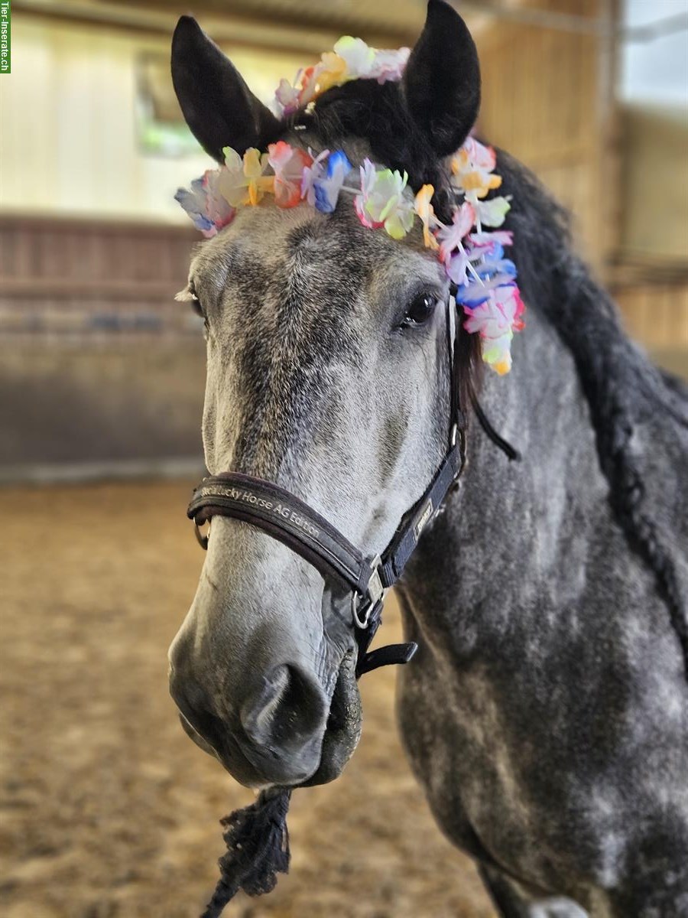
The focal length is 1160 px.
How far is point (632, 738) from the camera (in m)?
1.13
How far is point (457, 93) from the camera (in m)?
1.02
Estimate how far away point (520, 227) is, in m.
1.16
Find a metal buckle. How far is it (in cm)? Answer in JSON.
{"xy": [368, 597], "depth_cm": 96.1}
